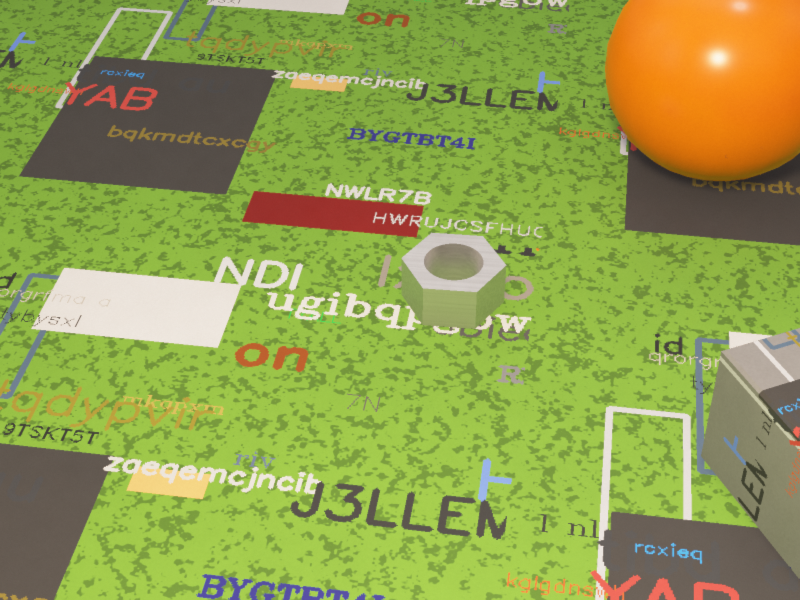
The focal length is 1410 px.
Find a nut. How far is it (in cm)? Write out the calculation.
Pixel: (453, 295)
Endpoints: (401, 277), (504, 284)
Span in pixels = sqrt((504 - 401)**2 + (284 - 277)**2) = 103 px
Real span ~ 2.9 cm
Distance = focal length * real span / span in pixels = 1410 * 2.9 / 103 = 39.7 cm
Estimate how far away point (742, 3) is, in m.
0.409
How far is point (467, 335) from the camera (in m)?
0.393
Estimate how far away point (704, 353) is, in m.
0.388
